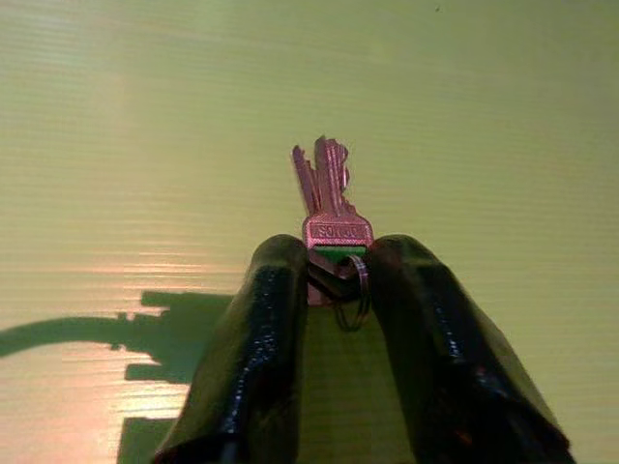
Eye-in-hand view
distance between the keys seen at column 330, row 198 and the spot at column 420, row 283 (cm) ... 5.3
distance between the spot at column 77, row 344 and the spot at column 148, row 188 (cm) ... 4.3
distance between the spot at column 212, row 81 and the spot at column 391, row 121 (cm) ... 6.3
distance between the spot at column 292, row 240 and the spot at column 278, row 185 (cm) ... 2.0
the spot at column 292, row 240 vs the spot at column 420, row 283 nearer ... spot at column 420, row 283
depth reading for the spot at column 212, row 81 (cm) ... 13.0
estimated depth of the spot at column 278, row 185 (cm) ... 11.6
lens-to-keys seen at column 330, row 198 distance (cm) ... 12.0
